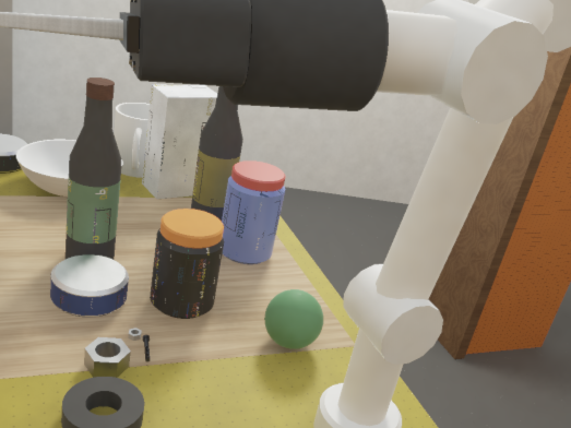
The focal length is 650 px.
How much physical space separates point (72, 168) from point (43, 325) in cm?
18.2

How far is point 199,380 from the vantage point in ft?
2.167

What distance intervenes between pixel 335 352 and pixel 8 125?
235.3 centimetres

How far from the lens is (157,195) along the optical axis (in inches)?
39.99

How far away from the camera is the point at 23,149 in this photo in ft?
3.211

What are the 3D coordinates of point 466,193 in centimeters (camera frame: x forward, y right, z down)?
(50.7, 14.0, -1.6)

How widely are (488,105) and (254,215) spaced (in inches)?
19.51

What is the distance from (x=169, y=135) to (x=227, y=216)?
189mm

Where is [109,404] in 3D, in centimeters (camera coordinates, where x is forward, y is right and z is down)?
(60.2, -16.4, 17.7)

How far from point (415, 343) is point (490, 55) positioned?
0.269 m

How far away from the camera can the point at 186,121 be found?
3.229ft

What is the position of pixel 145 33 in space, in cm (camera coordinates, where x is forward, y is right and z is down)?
(30.7, -6.5, -8.4)

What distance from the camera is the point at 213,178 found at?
919 mm

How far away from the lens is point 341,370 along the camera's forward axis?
0.719m

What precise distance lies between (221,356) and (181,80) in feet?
1.438

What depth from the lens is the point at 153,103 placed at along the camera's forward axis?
99.1cm

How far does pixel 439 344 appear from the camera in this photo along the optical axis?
7.664 feet

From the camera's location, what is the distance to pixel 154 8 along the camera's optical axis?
305mm
